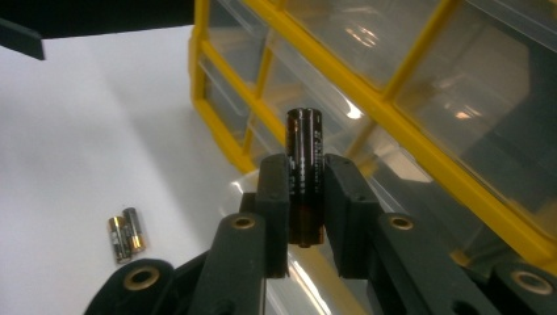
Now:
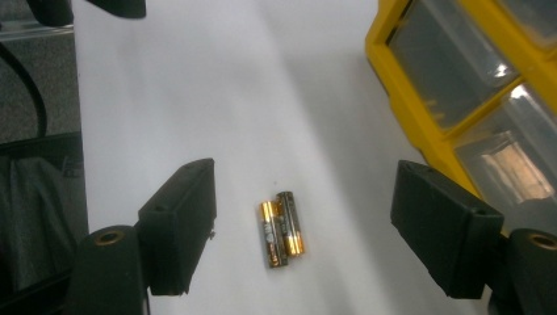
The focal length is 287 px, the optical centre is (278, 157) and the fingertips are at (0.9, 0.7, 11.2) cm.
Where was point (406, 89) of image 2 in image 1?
[219, 127]
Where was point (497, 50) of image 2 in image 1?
[240, 97]
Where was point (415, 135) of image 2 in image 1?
[228, 155]
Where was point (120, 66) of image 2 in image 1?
out of view
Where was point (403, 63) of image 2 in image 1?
[216, 110]
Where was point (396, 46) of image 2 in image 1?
[211, 99]
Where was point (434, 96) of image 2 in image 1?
[238, 128]
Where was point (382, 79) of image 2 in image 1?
[205, 122]
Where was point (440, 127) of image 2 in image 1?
[241, 147]
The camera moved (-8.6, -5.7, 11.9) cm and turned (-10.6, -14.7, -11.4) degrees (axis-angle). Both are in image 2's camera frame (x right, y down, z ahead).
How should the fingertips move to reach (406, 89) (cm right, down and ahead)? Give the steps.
In image 1: (219, 127)
Lens distortion: small
Without the rotation = (219, 127) rotated by (10.6, 14.7, 11.4) degrees = (305, 69)
Shift in x = 305 - 406 = -101 px
Pixels from centre = 305 - 278 = 27 px
Depth = (focal length · move right - pixels from centre · move ahead) / shift = (287 · (-8.6) - 27 · 11.9) / (-101) = (-2468.2 - 321.3) / (-101) = -2789.5 / (-101) = 27.6 cm
Right of the camera ≈ 12.5 cm
Down from the camera ≈ -6.6 cm
From the fingertips = (right, down, depth) - fingertips = (12.5, -6.6, 27.6) - (0.9, 0.7, 11.2) = (11.6, -7.3, 16.4) cm
Would the fingertips close on that exact spot? no
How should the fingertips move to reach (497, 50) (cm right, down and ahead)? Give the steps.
In image 1: (240, 97)
Lens distortion: small
Without the rotation = (240, 97) rotated by (10.6, 14.7, 11.4) degrees = (333, 39)
Shift in x = 333 - 497 = -164 px
Pixels from centre = 333 - 278 = 55 px
Depth = (focal length · move right - pixels from centre · move ahead) / shift = (287 · (-8.6) - 55 · 11.9) / (-164) = (-2468.2 - 654.5) / (-164) = -3122.7 / (-164) = 19.0 cm
Right of the camera ≈ 14.7 cm
Down from the camera ≈ -7.2 cm
From the fingertips = (right, down, depth) - fingertips = (14.7, -7.2, 19.0) - (0.9, 0.7, 11.2) = (13.8, -7.9, 7.8) cm
Would the fingertips close on that exact spot? no
